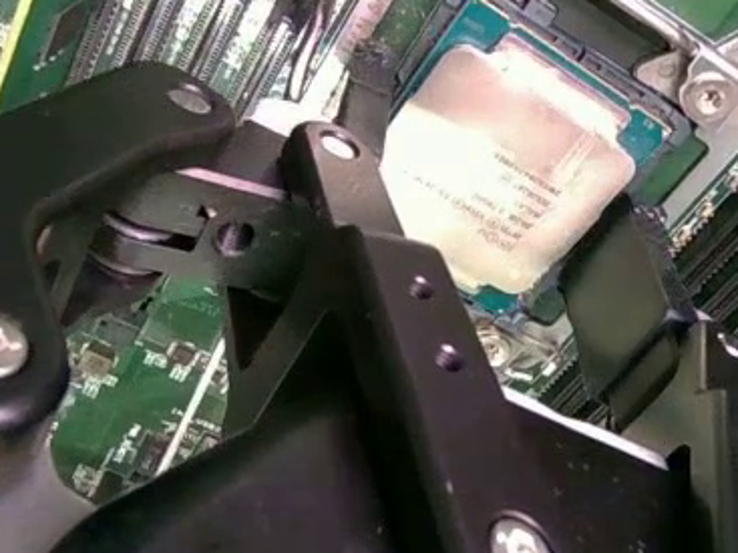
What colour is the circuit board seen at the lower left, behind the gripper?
Green
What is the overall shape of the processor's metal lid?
Roughly square with rounded corners
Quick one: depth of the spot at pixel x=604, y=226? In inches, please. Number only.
5.7
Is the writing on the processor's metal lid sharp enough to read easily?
No, the writing is blurry and hard to make out.
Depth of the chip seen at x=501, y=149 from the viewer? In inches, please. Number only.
5.4
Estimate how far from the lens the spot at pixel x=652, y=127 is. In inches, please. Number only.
5.5
